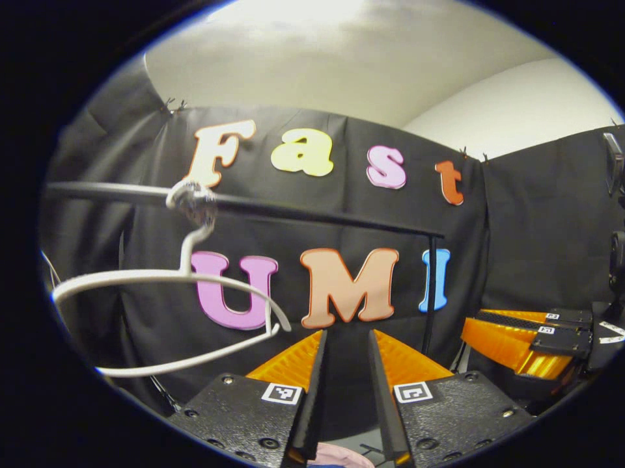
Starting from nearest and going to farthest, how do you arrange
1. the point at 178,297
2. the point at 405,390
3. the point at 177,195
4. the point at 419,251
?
the point at 405,390
the point at 177,195
the point at 178,297
the point at 419,251

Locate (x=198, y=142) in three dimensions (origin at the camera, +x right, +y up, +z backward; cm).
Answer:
(-45.0, 38.5, -63.3)

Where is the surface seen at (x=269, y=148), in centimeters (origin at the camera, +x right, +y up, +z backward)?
(-16.1, 33.9, -67.0)

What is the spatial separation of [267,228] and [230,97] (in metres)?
0.832

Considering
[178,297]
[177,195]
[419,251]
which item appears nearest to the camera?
[177,195]

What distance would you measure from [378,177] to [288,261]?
476mm

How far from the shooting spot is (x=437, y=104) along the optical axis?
1.212 metres

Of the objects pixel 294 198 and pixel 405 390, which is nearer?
pixel 405 390

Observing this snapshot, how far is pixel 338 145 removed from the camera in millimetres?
723

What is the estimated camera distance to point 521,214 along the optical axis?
0.591 meters

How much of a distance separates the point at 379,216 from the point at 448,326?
1.763ft

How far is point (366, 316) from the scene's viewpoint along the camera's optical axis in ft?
2.007

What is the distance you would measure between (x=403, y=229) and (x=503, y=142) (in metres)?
1.202

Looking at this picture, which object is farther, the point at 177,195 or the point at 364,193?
the point at 364,193

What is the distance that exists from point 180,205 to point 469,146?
150.4cm

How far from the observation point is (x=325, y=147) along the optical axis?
0.700 m

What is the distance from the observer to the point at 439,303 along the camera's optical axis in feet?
2.017

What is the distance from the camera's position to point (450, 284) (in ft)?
2.075

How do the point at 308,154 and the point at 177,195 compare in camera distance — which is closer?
the point at 177,195

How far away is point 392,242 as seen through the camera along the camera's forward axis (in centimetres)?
68.1

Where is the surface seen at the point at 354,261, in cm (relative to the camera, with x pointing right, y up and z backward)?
(13.0, -9.9, -63.4)

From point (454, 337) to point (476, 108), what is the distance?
1660 mm

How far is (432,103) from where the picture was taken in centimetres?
124.5
